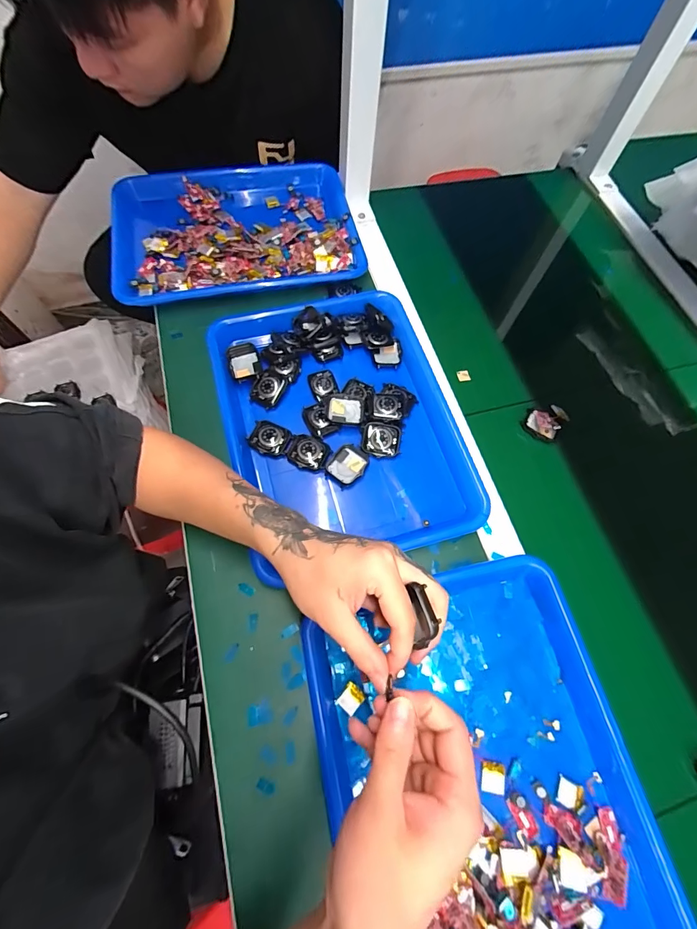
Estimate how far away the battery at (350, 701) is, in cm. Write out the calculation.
Edges: (359, 687), (342, 710)
Physical span ≈ 2.6 cm
Apparent span = √((359 - 342)² + (710 - 687)²) = 29 px
Focal length ≈ 390 px
Depth = focal length · physical span / apparent span = 390 · 2.6 / 29 = 35.0 cm
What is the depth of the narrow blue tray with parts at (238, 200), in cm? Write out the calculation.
Edges: (109, 252), (357, 234)
Physical span ≈ 36.6 cm
Apparent span = √((357 - 109)² + (252 - 234)²) = 249 px
Depth = focal length · physical span / apparent span = 390 · 36.6 / 249 = 57.3 cm
